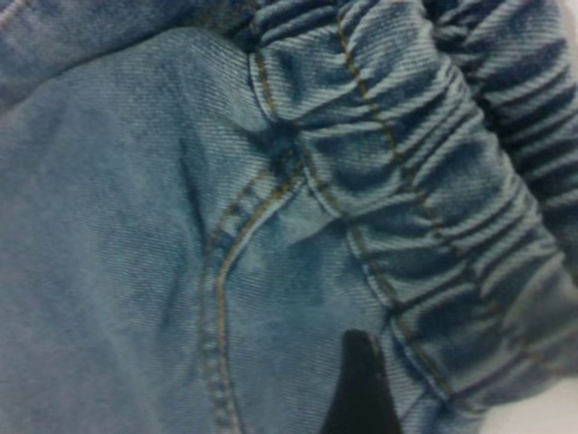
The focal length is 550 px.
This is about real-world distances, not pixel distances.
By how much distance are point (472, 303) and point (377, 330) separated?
25 mm

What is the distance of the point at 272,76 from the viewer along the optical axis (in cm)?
13.5

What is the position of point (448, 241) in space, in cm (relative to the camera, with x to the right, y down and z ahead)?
(3.7, 0.4, 12.6)

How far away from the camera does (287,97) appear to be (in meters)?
0.134

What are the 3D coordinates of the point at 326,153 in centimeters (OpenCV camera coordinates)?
(1.0, -1.7, 13.4)

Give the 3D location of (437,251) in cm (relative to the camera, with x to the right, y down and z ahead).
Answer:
(3.5, 0.7, 12.8)

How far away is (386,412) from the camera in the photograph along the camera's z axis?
0.089 m

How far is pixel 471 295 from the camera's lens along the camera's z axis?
0.412 ft

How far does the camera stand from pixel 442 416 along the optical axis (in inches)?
5.17

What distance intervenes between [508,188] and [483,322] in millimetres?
30

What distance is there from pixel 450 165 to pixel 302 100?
0.125ft

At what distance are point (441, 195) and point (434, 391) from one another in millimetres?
46

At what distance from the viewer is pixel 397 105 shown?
12.4 cm

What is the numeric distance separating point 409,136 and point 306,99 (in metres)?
0.026

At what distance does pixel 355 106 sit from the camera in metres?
0.128

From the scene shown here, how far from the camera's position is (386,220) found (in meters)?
0.133

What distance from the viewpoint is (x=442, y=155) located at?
0.122 meters
